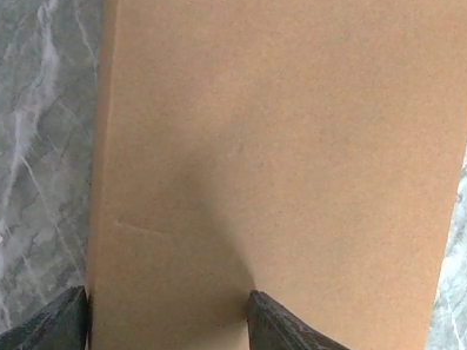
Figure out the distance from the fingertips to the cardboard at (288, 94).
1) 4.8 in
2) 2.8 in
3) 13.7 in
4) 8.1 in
2) 2.8 in
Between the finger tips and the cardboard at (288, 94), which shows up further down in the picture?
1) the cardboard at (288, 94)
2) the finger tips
2) the finger tips
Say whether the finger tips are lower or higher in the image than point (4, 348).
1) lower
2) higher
2) higher
